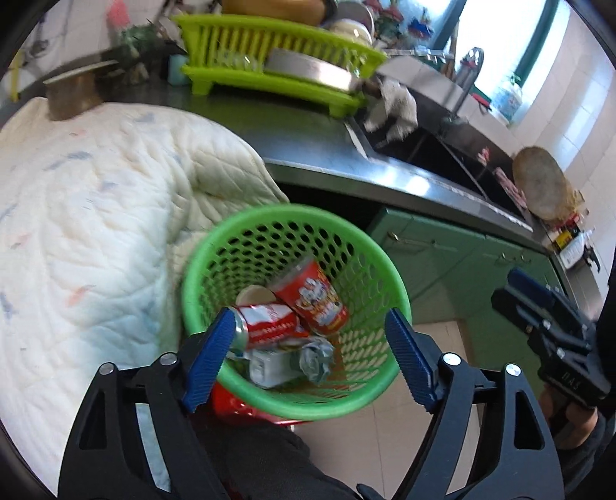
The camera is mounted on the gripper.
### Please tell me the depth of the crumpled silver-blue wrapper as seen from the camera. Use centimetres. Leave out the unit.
32.6

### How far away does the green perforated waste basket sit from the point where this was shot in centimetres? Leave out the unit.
33.7

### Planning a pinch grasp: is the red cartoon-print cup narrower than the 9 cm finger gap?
Yep

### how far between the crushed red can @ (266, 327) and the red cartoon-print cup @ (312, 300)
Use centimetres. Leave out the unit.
7.4

